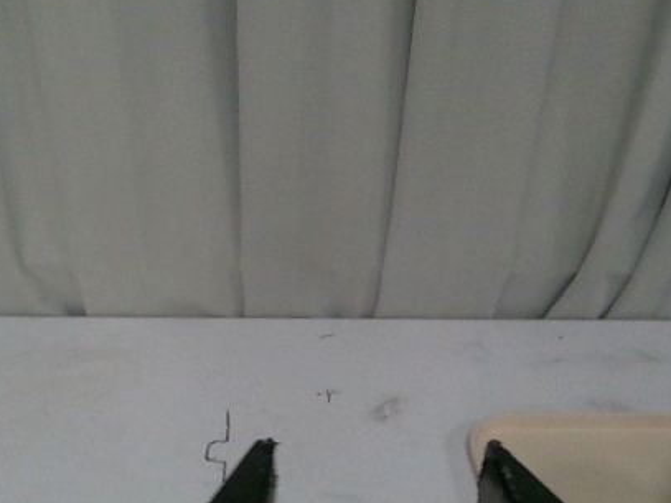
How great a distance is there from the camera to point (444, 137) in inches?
19.51

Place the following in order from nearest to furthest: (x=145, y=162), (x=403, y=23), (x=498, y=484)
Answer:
1. (x=498, y=484)
2. (x=403, y=23)
3. (x=145, y=162)

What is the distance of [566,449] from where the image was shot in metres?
0.463

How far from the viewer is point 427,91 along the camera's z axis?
473 millimetres

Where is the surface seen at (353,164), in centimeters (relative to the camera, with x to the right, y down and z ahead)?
(1.3, -6.5, 50.4)

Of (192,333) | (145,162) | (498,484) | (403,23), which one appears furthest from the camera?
(192,333)

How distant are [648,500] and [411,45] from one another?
33.6 centimetres

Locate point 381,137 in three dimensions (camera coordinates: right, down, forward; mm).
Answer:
(33, -83, 495)

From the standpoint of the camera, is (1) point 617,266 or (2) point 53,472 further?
(1) point 617,266

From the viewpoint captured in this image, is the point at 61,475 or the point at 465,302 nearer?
the point at 61,475

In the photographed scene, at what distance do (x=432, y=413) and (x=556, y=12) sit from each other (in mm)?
292

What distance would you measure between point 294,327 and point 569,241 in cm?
24.9

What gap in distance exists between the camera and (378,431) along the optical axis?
0.472 metres

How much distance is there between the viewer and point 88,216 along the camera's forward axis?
1.693ft

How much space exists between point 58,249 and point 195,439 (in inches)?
8.20

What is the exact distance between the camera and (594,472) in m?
0.442

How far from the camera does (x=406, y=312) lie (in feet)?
1.958

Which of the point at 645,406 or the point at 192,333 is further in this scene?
the point at 192,333

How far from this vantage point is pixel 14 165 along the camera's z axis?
49.8 cm

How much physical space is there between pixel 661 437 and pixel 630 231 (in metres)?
0.171

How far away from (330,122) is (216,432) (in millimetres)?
238

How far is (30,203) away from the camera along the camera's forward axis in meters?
0.517

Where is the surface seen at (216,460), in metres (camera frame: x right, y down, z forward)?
(-0.081, 0.143, 0.436)
